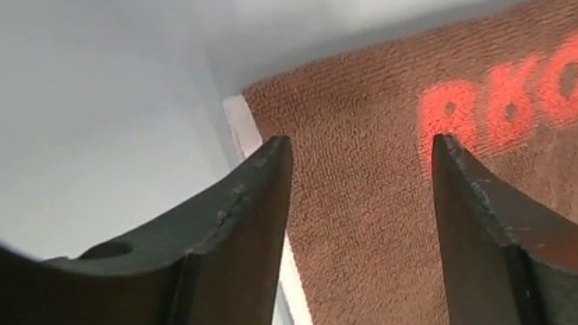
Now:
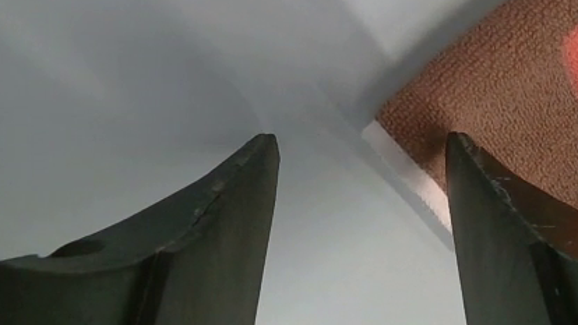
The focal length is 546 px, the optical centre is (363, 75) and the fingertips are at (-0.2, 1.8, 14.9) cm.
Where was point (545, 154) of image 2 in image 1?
[375, 191]
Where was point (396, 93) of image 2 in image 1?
[268, 76]
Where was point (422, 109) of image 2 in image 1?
[286, 96]
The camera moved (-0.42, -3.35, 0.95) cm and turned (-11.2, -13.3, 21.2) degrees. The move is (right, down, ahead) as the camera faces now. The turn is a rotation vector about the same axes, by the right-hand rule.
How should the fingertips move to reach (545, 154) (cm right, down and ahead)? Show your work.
Match in image 1: (375, 191)
Lens distortion: small
Without the rotation = (375, 191) rotated by (11.2, 13.3, -21.2) degrees = (524, 51)
Disparity in y = 51 - 154 = -103 px
Pixels from centre = 51 - 75 = -24 px
Depth = (focal length · move down - pixels from centre · move ahead) / disparity = (546 · (-3.35) - (-24) · 0.95) / (-103) = (-1829.1 - (-22.8)) / (-103) = -1806.3 / (-103) = 17.5 cm
Right of the camera = (x - centre x) · depth / focal length = (545 - 363) · 17.5 / 546 = 5.8 cm
Down from the camera = (y - centre y) · depth / focal length = (154 - 75) · 17.5 / 546 = 2.5 cm
From the fingertips = (right, down, depth) - fingertips = (5.8, 2.5, 17.5) - (-0.2, 1.8, 14.9) = (6.0, 0.7, 2.6) cm
Between the fingers? no
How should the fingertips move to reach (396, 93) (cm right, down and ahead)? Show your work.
Match in image 1: (268, 76)
Lens distortion: small
Without the rotation = (268, 76) rotated by (11.2, 13.3, -21.2) degrees = (380, -18)
Disparity in y = -18 - 93 = -111 px
Pixels from centre = -18 - 75 = -93 px
Depth = (focal length · move down - pixels from centre · move ahead) / disparity = (546 · (-3.35) - (-93) · 0.95) / (-111) = (-1829.1 - (-88.35)) / (-111) = -1740.75 / (-111) = 15.7 cm
Right of the camera = (x - centre x) · depth / focal length = (396 - 363) · 15.7 / 546 = 0.9 cm
Down from the camera = (y - centre y) · depth / focal length = (93 - 75) · 15.7 / 546 = 0.5 cm
From the fingertips = (right, down, depth) - fingertips = (0.9, 0.5, 15.7) - (-0.2, 1.8, 14.9) = (1.1, -1.3, 0.8) cm
Between the fingers? maybe
